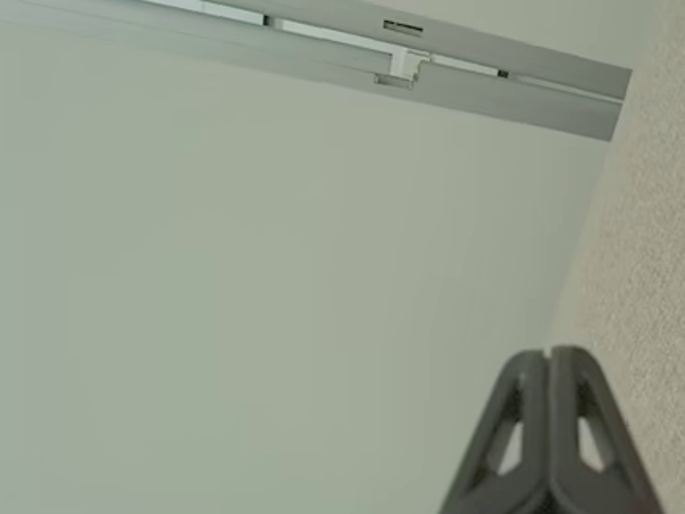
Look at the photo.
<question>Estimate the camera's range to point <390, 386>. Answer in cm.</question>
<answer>83.1 cm</answer>
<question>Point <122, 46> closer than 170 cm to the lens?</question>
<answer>yes</answer>
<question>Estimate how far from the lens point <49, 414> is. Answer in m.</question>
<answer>0.839 m</answer>
